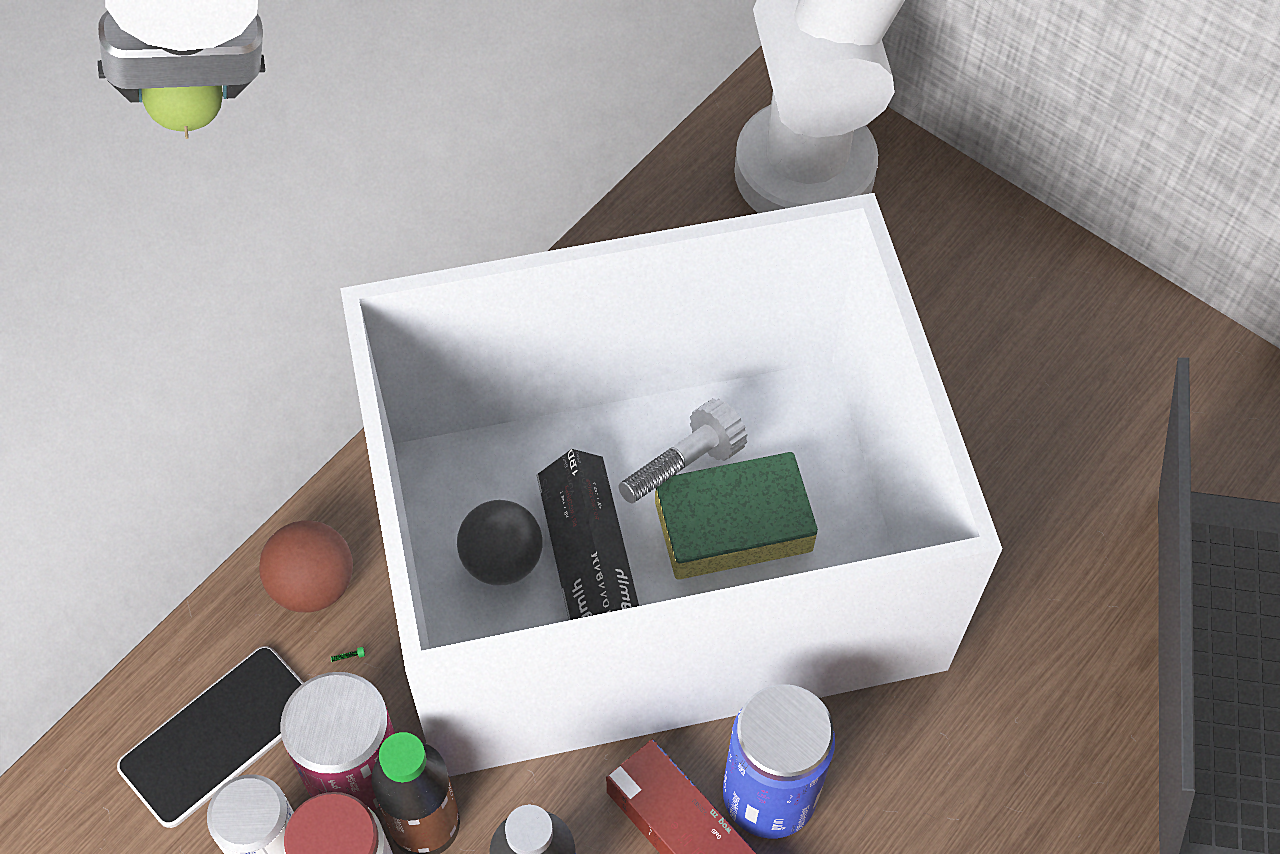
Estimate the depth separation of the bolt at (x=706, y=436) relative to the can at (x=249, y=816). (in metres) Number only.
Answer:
0.24
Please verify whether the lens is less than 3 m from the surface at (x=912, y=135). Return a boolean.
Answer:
true
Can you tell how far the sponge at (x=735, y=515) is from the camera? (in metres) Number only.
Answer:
1.37
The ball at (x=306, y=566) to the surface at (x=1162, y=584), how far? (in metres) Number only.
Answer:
0.65
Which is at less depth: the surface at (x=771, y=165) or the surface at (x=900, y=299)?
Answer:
surface at (x=900, y=299)
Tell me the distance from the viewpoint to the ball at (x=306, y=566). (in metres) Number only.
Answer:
1.31
